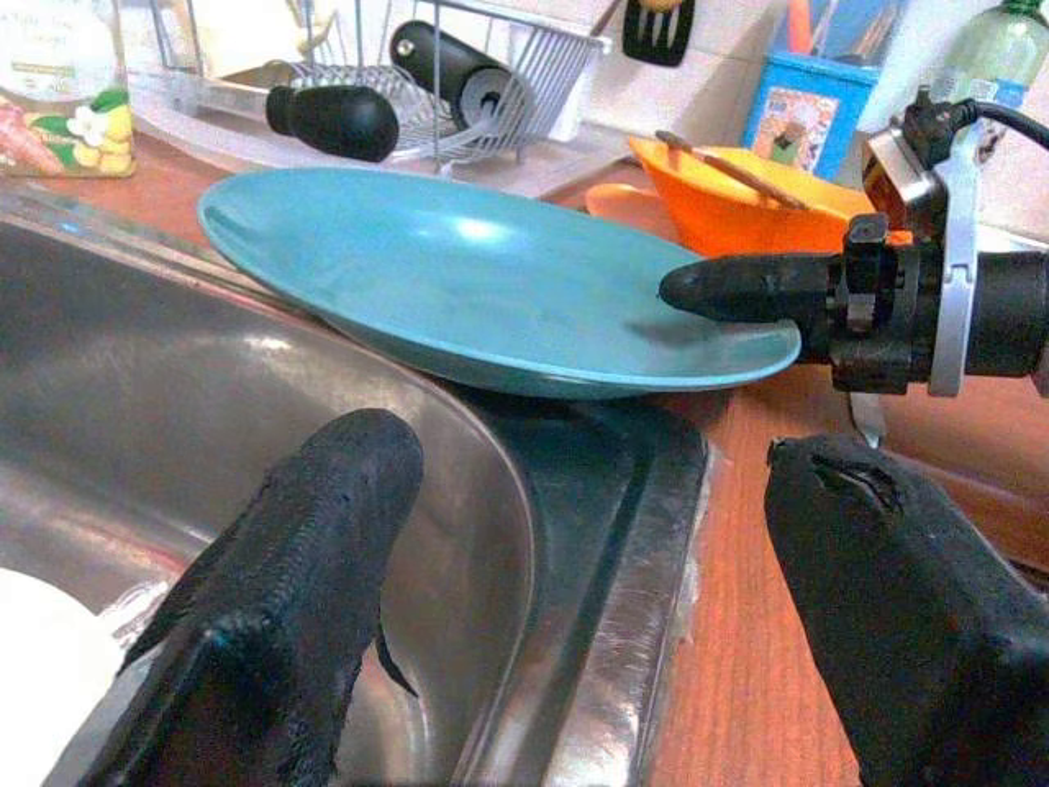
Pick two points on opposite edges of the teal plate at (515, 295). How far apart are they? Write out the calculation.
Real size ≈ 20.4 cm
Endpoints: (201, 217), (789, 364)
Size in pixels = √((789 - 201)² + (364 - 217)²) = 606 px
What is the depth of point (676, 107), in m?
0.764
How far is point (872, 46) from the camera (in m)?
0.628
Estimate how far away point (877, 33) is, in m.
0.626
